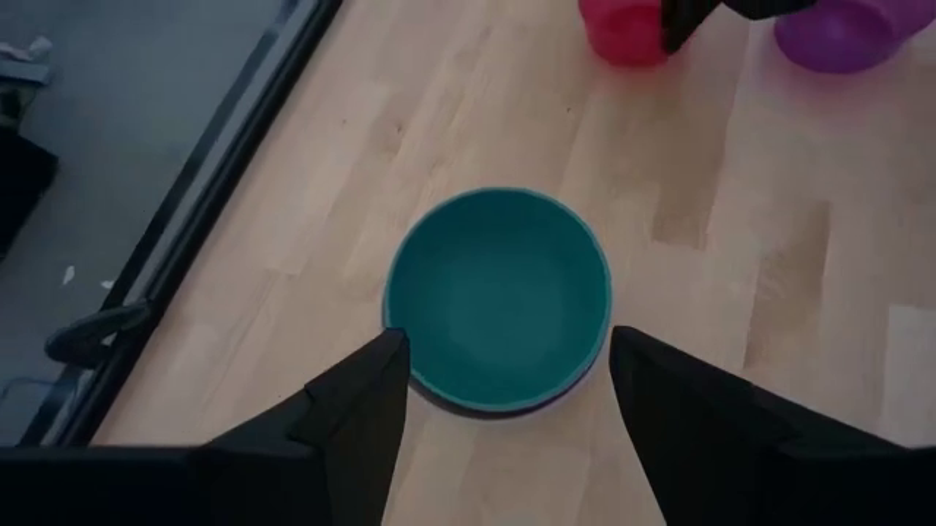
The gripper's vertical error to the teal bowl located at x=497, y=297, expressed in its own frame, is 8.6 cm down.
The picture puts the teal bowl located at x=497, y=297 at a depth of 35.3 cm.
